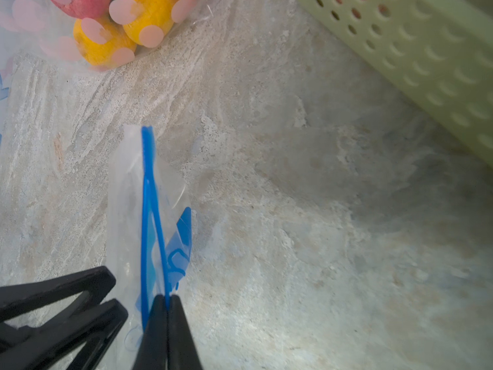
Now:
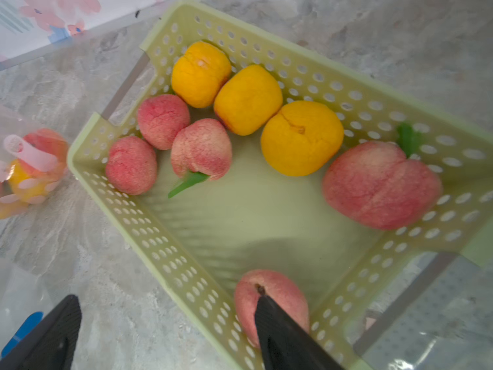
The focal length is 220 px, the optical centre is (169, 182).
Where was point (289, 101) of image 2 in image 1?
out of view
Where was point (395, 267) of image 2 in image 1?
out of view
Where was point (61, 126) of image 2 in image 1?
out of view
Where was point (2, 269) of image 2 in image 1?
[92, 141]
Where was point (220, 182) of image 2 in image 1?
out of view
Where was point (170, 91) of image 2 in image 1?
out of view
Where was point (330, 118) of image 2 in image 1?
out of view
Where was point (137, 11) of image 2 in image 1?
out of view
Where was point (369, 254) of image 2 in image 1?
out of view
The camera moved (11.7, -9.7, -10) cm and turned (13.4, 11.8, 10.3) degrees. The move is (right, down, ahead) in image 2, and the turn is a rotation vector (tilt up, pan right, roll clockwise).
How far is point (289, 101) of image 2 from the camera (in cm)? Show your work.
Match in image 1: out of view, so can't triangulate
Estimated depth ≈ 22.7 cm
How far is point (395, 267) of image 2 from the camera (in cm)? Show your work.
Match in image 1: out of view, so can't triangulate
Estimated depth ≈ 16.3 cm
